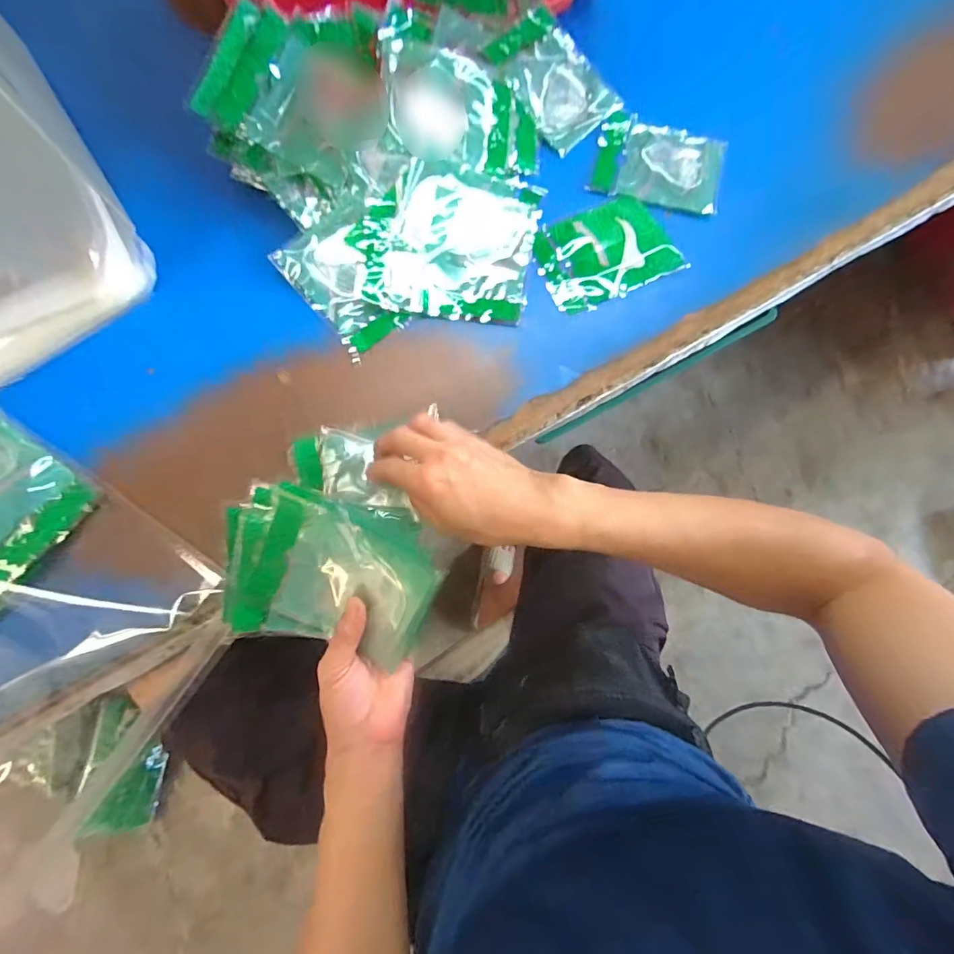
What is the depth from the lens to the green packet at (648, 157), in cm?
49.2
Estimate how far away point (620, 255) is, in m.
0.455
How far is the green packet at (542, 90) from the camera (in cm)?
49.3
